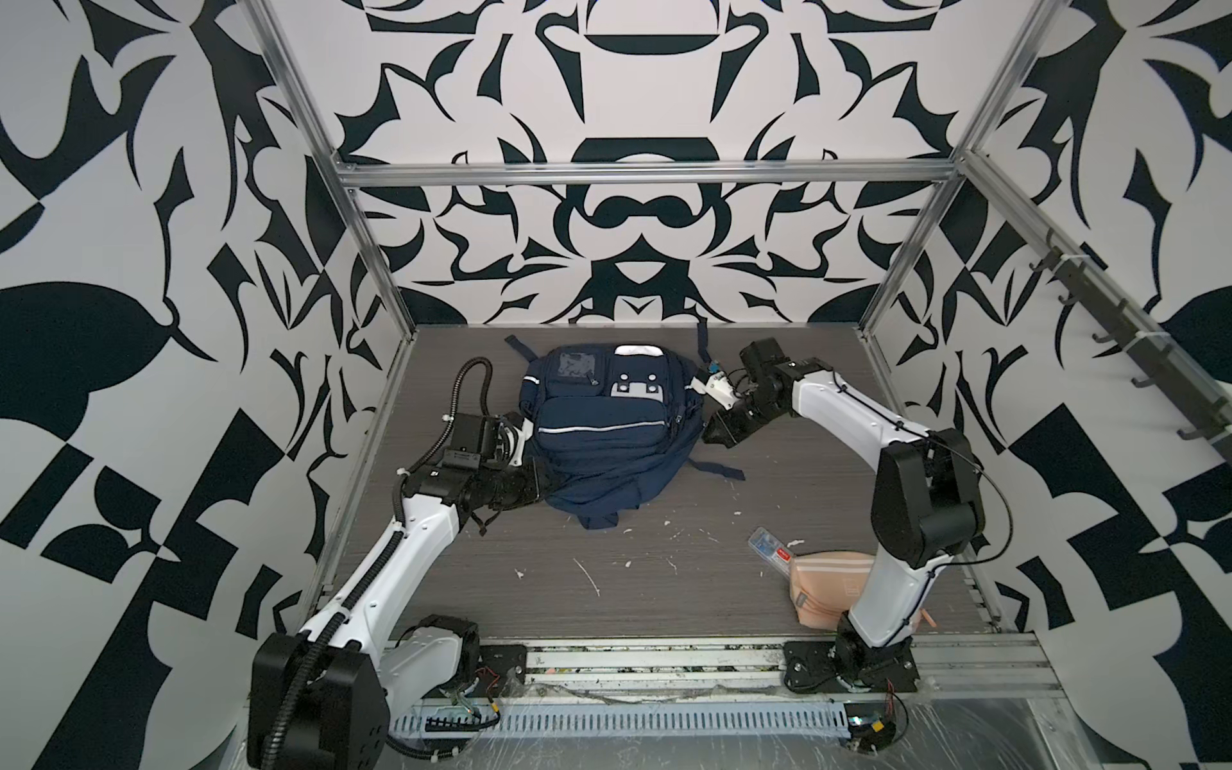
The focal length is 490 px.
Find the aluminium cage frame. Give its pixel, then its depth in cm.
(958, 171), 93.5 cm
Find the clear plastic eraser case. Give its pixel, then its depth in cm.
(758, 542), 87.5 cm
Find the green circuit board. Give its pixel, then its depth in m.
(871, 726), 0.716 m
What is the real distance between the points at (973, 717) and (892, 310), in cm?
84.0
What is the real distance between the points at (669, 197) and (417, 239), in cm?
56.8
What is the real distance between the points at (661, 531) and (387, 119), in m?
0.915
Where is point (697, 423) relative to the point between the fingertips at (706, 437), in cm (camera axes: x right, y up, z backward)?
-2.0, 3.0, 2.1
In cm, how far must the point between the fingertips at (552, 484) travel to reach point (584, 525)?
9.0
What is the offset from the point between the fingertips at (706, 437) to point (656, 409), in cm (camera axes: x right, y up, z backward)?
-9.3, 5.3, -3.1
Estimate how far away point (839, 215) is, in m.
1.062
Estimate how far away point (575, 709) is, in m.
0.724
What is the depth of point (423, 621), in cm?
66.3
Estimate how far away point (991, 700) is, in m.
0.731
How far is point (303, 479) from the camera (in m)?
0.895
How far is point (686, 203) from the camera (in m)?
1.036
